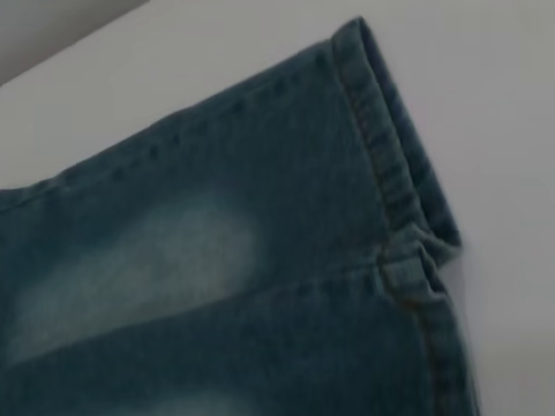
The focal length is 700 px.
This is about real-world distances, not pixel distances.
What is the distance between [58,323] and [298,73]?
0.196 metres

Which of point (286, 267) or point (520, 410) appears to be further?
point (286, 267)

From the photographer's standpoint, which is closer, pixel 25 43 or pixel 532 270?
pixel 532 270

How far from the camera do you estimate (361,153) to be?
332 millimetres

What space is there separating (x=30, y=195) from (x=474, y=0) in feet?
0.973

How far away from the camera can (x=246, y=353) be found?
309 mm

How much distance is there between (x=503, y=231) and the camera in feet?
0.917

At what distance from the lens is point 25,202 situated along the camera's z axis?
459 mm

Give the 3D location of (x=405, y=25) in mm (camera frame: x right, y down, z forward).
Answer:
(65, -92, 353)

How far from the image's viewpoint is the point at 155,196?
1.318 feet

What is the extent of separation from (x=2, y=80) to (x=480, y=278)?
17.82 inches

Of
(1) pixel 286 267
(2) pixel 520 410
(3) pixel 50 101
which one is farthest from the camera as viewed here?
(3) pixel 50 101

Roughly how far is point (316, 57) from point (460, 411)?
201 mm

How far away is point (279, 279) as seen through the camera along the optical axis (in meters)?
0.330

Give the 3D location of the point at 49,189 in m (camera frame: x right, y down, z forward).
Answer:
(-0.145, -0.012, 0.453)

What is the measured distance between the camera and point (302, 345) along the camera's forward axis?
0.968 ft

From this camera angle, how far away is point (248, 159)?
373 mm

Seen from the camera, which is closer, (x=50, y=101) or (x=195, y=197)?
(x=195, y=197)

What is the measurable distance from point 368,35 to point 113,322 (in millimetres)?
204

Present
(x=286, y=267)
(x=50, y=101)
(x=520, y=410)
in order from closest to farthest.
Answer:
(x=520, y=410) < (x=286, y=267) < (x=50, y=101)

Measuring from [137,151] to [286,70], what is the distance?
4.20 inches

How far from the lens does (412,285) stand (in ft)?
0.864

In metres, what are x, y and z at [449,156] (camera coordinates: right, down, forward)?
(0.076, -0.023, 0.308)
